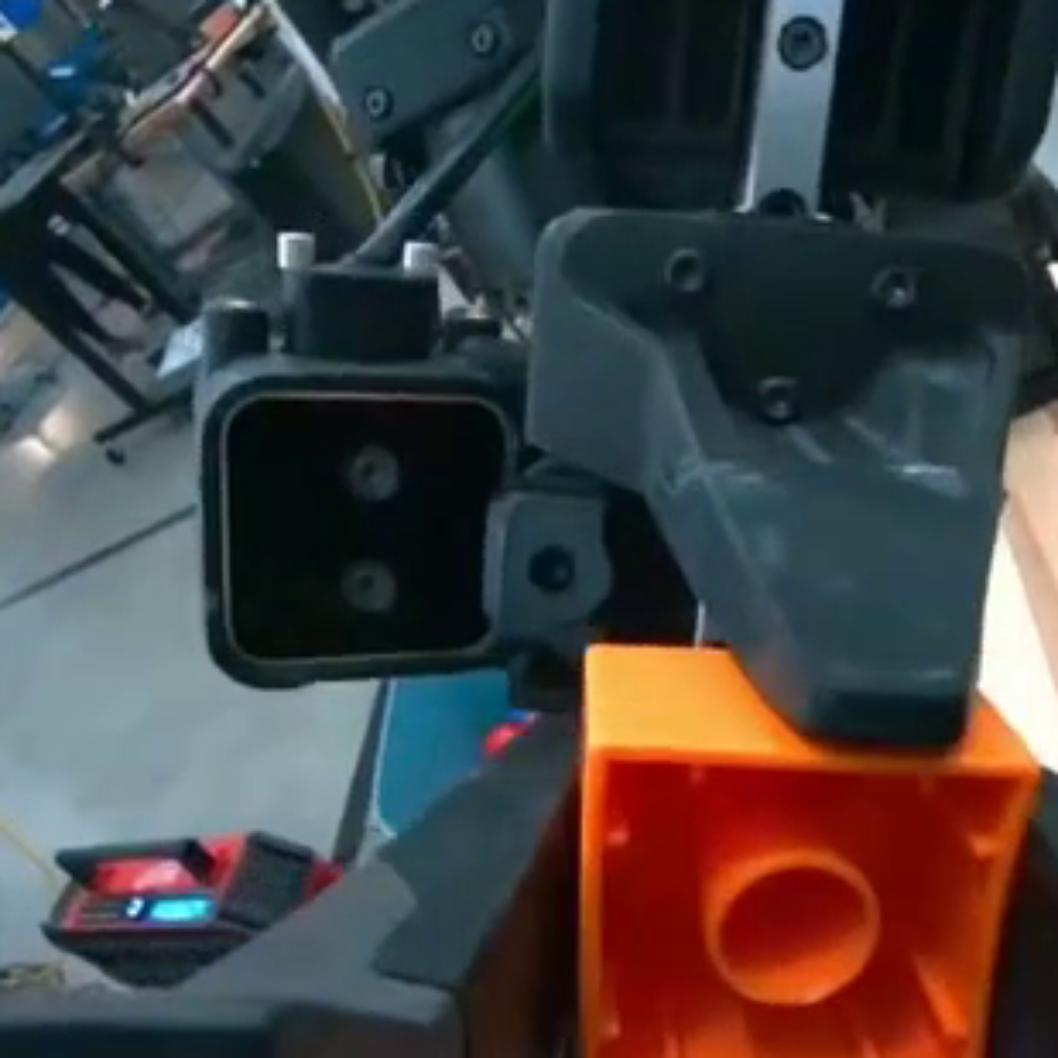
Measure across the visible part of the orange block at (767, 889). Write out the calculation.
Actual span ≈ 3.1 cm
Edge pixels: (579, 885), (1007, 895)
Apparent span = √((1007 − 579)² + (895 − 885)²) = 428 px
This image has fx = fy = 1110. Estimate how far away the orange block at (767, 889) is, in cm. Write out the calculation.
Distance from the camera = focal length × actual span / apparent span = 1110 × 3.1 / 428 = 8.0 cm
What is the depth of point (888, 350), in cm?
13.1
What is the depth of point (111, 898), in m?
1.718
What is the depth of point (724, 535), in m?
0.095
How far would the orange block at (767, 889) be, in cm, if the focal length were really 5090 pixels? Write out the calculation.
Distance from the camera = focal length × actual span / apparent span = 5090 × 3.1 / 428 = 36.9 cm
